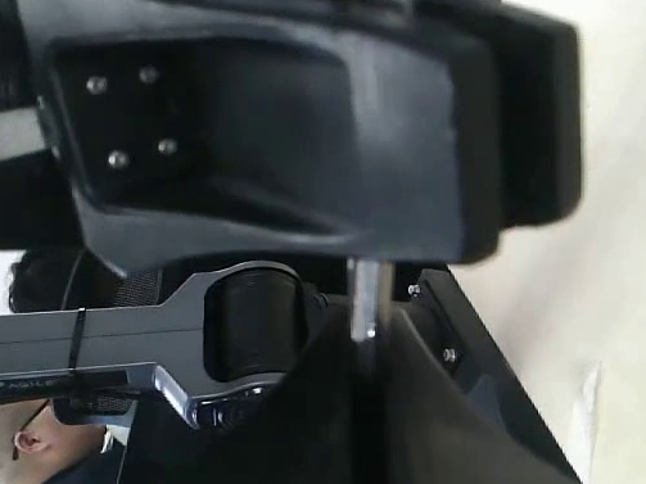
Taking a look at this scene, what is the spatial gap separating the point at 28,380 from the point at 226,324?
4.39 inches

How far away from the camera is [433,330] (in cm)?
44.5

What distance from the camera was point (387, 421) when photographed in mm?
82

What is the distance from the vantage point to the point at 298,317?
0.423m

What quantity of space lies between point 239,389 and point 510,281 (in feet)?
0.613

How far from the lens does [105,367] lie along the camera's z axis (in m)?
0.377

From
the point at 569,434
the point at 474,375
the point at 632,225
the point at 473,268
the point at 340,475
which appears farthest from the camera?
the point at 473,268

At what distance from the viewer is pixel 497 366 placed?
409 millimetres

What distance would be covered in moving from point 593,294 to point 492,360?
0.296ft

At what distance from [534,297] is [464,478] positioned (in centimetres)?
35.0

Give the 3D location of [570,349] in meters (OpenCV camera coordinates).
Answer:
(0.140, 0.060, 0.359)

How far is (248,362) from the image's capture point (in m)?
0.388

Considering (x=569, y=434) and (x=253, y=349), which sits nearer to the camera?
(x=569, y=434)

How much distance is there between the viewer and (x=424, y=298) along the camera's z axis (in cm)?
47.3

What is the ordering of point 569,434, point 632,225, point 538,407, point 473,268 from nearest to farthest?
point 632,225, point 569,434, point 538,407, point 473,268

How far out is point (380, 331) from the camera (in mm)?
104

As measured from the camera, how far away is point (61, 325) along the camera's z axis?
1.257 feet

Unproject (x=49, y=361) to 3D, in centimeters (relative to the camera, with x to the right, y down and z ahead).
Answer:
(-15.4, 6.7, 37.4)

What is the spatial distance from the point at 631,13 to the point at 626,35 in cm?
1.3

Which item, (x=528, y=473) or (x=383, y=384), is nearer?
(x=528, y=473)

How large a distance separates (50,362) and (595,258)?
0.311 metres

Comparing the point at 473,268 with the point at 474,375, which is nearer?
the point at 474,375

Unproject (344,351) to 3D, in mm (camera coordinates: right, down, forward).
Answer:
(3, 17, 98)
